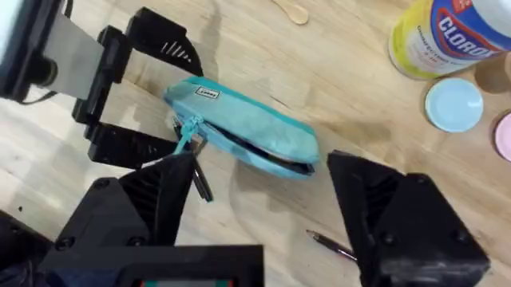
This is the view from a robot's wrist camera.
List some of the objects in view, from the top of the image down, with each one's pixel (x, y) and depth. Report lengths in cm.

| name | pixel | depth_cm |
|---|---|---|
| Clorox wipes container | [433, 38] | 32.5 |
| light blue round lid | [453, 104] | 42.7 |
| teal pencil case | [265, 139] | 36.5 |
| black pen | [200, 181] | 45.1 |
| black pen | [322, 240] | 44.5 |

